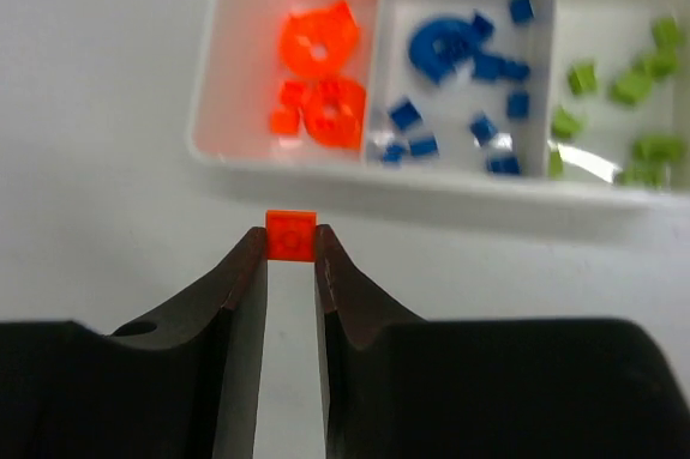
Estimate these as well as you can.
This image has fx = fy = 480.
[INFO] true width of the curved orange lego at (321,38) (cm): 5.3
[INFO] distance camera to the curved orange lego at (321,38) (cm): 31.3
